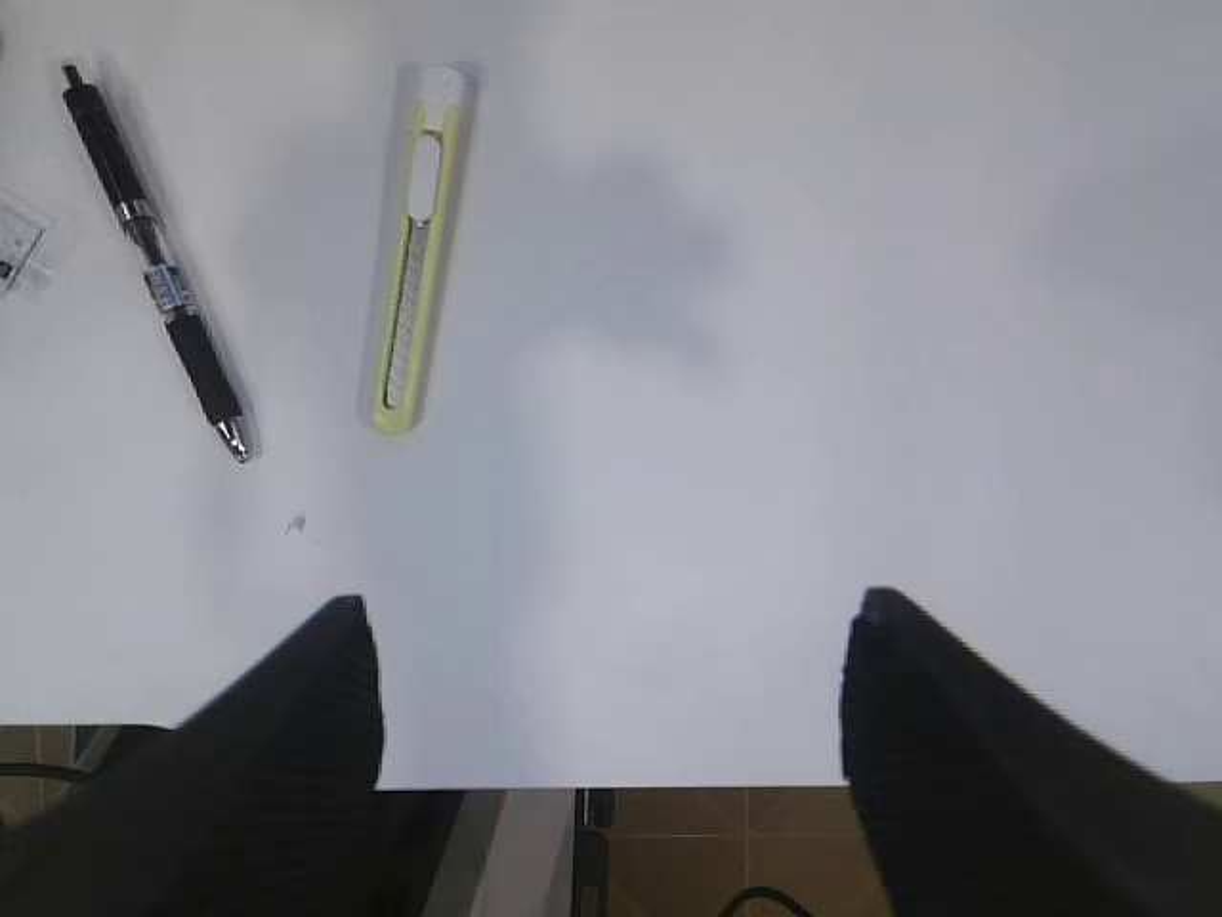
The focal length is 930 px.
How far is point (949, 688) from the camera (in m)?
0.091
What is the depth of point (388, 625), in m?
0.337
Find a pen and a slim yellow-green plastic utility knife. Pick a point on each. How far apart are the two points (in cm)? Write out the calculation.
Pen: at (86, 106), depth ≈ 31.8 cm
Slim yellow-green plastic utility knife: at (405, 358), depth ≈ 32.8 cm
Offset across the image ≈ 13.4 cm
Depth offset = 32.8 - 31.8 = 1.0 cm
Straight-line distance = √(offset across the image² + depth offset²) = √(13.4² + 1.0²) = 13.4 cm
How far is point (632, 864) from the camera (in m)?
1.139
